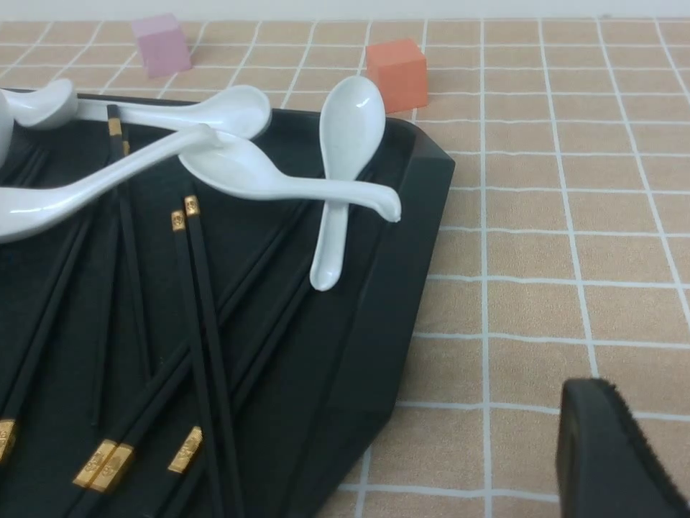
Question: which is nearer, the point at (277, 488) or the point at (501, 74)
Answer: the point at (277, 488)

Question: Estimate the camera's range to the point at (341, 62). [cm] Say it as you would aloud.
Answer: fifty-six centimetres

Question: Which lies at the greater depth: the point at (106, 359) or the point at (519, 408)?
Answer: the point at (106, 359)

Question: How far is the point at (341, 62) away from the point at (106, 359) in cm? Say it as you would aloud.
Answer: thirty-four centimetres

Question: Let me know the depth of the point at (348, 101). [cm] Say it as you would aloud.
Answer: forty-three centimetres

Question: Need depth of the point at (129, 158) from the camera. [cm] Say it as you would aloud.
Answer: forty centimetres

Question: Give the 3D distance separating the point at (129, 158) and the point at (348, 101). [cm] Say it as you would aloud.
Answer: fourteen centimetres

